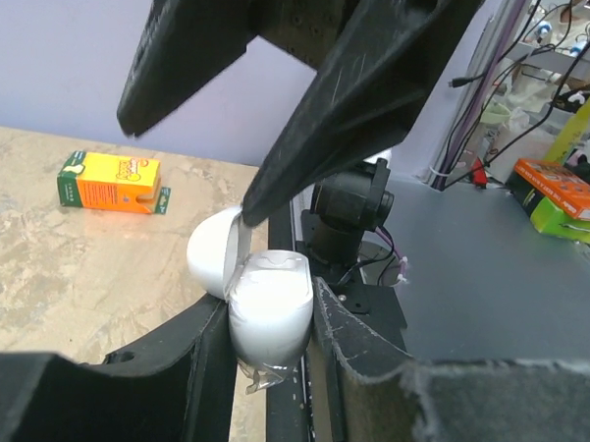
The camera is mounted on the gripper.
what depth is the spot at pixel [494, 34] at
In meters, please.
0.616 meters.

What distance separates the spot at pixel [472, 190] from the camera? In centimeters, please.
78.8 centimeters.

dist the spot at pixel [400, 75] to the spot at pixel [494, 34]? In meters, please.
0.615 meters.

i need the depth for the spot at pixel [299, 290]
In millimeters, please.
109 millimeters.

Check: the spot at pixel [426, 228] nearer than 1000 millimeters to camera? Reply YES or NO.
YES.

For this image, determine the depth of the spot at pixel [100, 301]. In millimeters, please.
394 millimeters.

